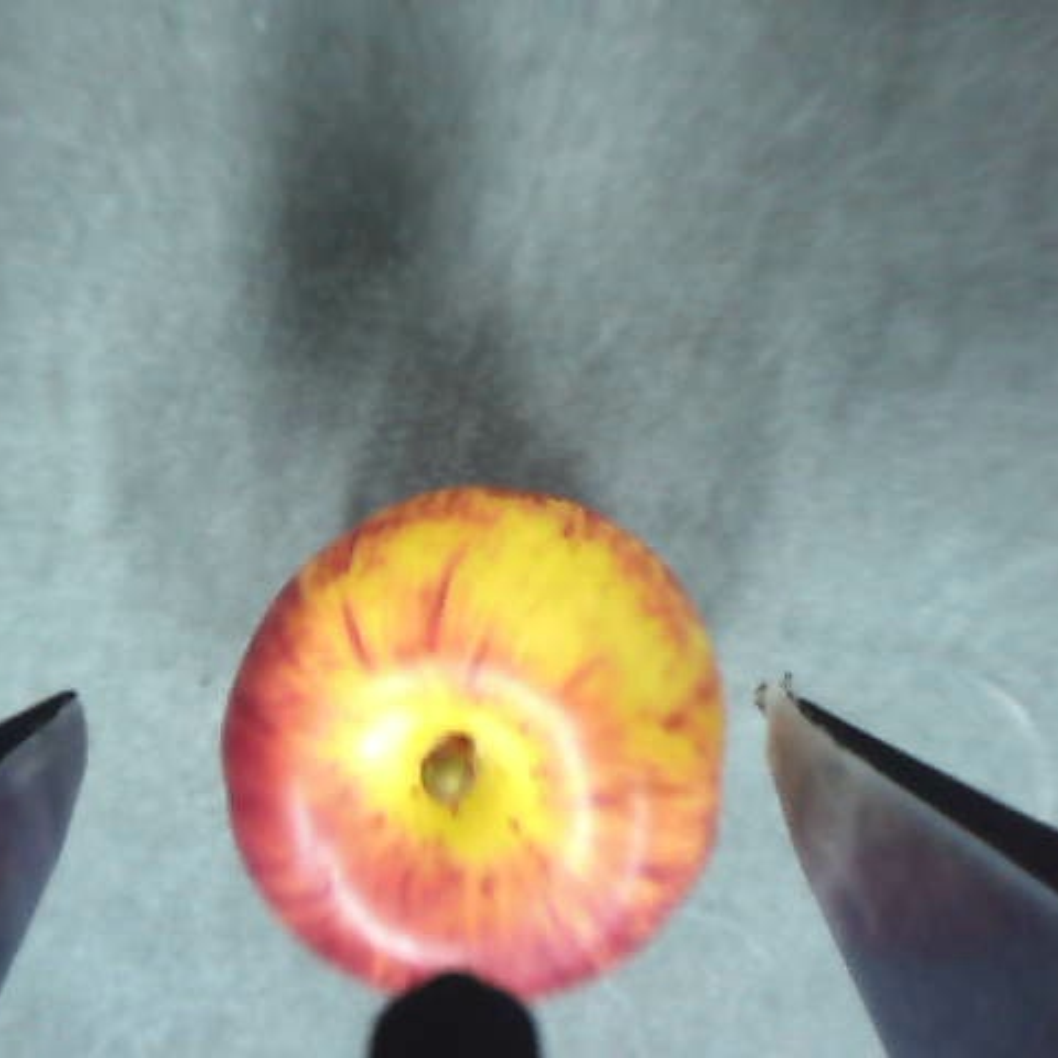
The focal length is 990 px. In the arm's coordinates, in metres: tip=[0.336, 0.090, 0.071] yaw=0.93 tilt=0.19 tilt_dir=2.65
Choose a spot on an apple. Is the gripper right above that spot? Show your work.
Apple: pixel (472, 743)
Spot straight below the gripper: (439, 717)
Error right in the image ≈ 0.004 m
Error up in the image ≈ 0.000 m
Image right, in the arm's axes = (cos(yaw), sin(yaw)) = (cos(0.93), sin(0.93)) = (0.598, 0.802)
Image up, in the arm's axes = (-sin(yaw), cos(yaw)) = (-0.802, 0.598)
Move = error right · image right + error up · image up = 0.004 · (0.598, 0.802) + 0.000 · (-0.802, 0.598) = (0.002, 0.003) m
New position = tip + move = (0.336, 0.090) + (0.002, 0.003) = (0.338, 0.093) m
Distance to move = √(0.002² + 0.003²) = 0.004 m
Lined up (within 0.02 m)? 0.004 < 0.02, so yes
